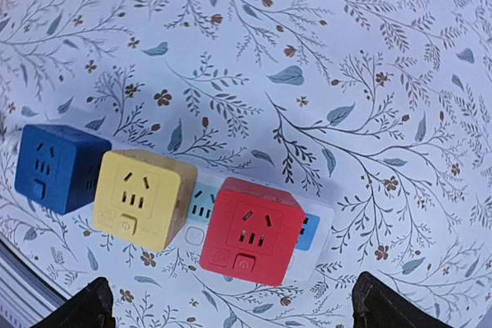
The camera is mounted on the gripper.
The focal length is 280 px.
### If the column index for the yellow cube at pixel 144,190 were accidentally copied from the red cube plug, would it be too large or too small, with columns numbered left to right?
too large

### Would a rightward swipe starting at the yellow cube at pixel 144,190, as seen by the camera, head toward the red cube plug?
yes

